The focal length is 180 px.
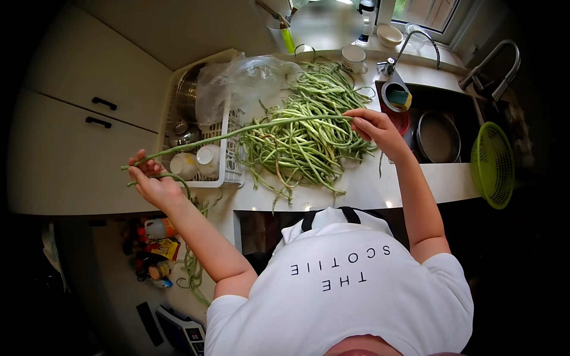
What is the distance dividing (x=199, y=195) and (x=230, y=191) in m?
0.157

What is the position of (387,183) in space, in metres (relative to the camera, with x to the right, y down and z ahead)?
(0.339, 0.031, 0.539)

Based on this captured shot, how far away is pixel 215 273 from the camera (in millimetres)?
323

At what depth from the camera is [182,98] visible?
0.618 m

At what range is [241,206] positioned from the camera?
64.2 centimetres

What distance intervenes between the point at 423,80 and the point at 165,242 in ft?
4.406

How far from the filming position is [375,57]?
22.09 inches

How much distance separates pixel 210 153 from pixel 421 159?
35.85 inches

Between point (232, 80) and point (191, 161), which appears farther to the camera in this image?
point (191, 161)

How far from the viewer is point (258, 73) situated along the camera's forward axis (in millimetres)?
464

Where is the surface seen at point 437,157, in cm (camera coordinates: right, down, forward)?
(67.2, -7.7, 59.5)

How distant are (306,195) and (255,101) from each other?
41.8 cm

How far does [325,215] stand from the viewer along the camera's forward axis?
0.466 meters

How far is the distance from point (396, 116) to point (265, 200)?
705 millimetres

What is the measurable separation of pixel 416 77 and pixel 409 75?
44mm

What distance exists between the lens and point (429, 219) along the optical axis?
11.17 inches

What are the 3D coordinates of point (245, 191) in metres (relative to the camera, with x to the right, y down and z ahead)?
(-0.146, 0.062, 0.644)

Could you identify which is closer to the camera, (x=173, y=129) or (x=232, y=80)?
(x=232, y=80)

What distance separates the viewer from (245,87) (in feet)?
1.625

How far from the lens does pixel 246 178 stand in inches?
25.41
